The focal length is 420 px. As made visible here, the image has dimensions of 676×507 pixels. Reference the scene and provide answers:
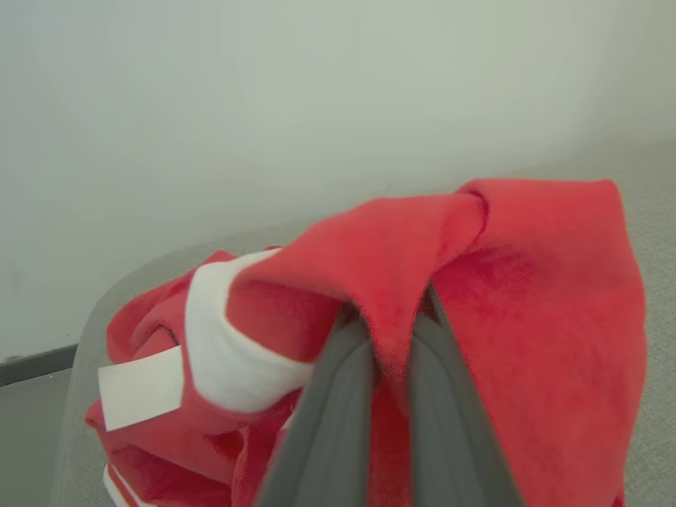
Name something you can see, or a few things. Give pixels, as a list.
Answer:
- clothing (539,286)
- white tag (141,386)

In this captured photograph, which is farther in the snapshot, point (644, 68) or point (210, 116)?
point (644, 68)

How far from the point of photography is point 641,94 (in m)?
0.70

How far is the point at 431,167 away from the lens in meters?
0.69

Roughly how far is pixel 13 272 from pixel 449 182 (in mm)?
676

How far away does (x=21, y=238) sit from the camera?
1.949ft

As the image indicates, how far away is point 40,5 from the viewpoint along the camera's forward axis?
462 mm

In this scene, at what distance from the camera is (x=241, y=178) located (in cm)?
63.1

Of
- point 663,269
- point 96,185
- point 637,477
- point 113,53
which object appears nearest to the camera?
point 637,477

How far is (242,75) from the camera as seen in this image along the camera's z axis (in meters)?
0.55

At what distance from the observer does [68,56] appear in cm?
49.4

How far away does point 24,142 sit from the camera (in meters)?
0.53

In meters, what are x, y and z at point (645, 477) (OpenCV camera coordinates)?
(0.157, 0.115, 0.191)

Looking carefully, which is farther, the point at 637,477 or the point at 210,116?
the point at 210,116

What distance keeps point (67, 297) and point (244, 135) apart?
0.37 metres

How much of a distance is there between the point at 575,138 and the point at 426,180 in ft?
0.92

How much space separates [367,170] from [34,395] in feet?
2.28

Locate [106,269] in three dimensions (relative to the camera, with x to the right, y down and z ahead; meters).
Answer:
(-0.348, 0.026, 0.654)
